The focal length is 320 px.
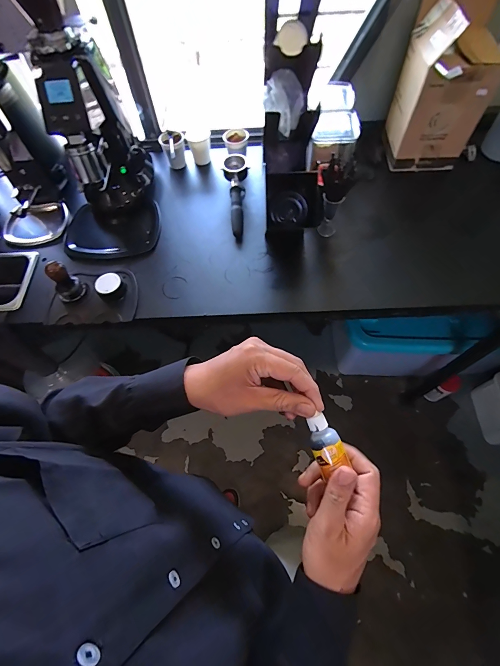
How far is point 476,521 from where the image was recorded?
131.1cm

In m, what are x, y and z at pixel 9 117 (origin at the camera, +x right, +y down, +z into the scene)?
(-0.557, -0.500, 0.740)

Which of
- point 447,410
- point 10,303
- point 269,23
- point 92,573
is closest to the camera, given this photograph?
point 92,573

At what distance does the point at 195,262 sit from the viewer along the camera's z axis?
2.648 feet

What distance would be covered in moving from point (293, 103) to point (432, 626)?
5.765 ft

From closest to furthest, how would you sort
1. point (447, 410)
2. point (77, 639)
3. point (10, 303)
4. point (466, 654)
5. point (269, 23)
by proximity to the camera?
point (77, 639) < point (269, 23) < point (10, 303) < point (466, 654) < point (447, 410)

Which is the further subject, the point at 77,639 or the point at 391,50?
the point at 391,50

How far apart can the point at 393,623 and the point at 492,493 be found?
0.67m

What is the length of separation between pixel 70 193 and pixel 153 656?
3.404 ft

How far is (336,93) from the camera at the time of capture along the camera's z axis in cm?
90.7

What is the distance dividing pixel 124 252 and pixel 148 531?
0.70m

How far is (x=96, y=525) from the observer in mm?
235

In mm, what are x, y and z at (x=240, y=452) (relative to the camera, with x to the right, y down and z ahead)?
(-43, 553, 1478)

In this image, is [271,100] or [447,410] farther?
[447,410]

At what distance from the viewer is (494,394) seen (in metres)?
1.38

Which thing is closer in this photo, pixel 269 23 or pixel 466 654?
pixel 269 23

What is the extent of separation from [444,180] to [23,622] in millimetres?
1174

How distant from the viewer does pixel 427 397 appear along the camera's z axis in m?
1.48

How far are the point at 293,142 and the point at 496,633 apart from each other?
1795mm

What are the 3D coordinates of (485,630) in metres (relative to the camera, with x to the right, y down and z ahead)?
(0.856, 1.083, 1.161)

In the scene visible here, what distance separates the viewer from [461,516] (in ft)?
4.31

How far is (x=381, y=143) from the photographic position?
0.94 meters

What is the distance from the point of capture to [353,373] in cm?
158.6
